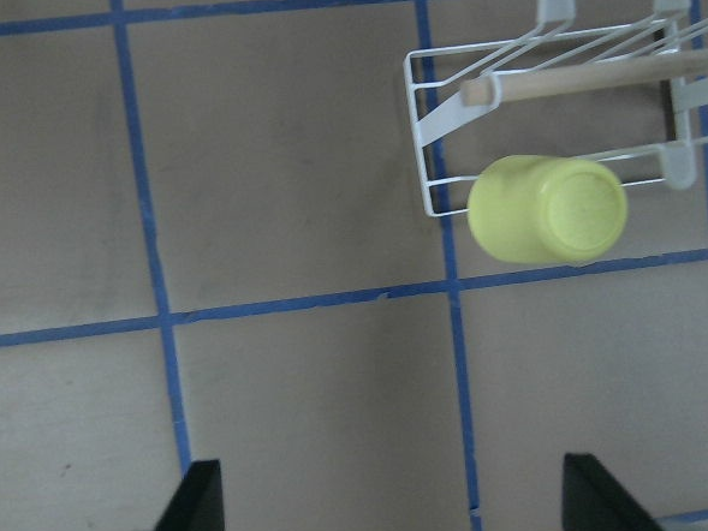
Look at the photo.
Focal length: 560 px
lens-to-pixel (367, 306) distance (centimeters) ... 46.4
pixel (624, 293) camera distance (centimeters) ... 48.6
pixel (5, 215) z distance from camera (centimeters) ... 43.1
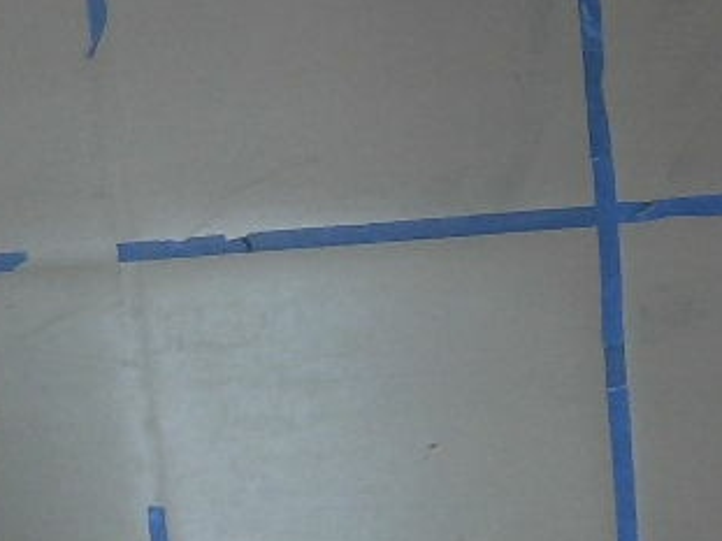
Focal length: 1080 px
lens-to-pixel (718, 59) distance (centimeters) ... 48.8
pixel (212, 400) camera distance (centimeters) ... 56.5
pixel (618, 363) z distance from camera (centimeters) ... 51.2
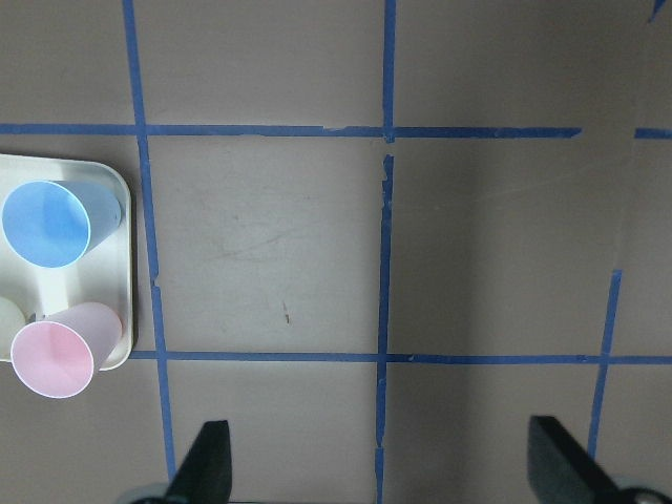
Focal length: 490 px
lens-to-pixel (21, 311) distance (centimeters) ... 51.7
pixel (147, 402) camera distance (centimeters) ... 54.8
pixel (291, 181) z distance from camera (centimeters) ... 48.3
